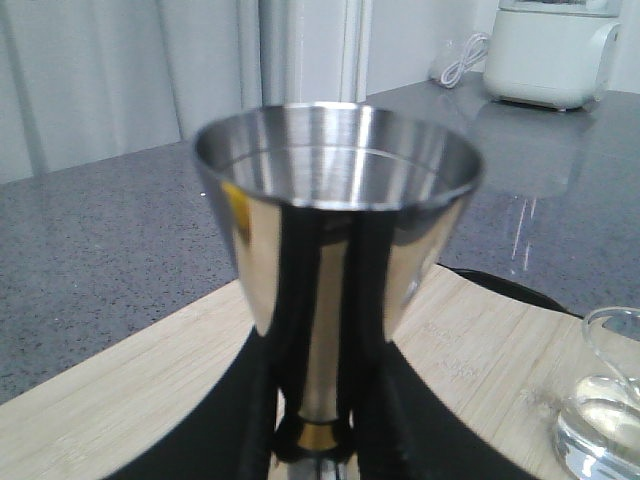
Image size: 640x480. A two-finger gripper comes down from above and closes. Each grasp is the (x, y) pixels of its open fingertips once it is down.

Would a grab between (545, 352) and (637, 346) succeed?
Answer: Yes

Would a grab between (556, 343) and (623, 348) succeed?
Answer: Yes

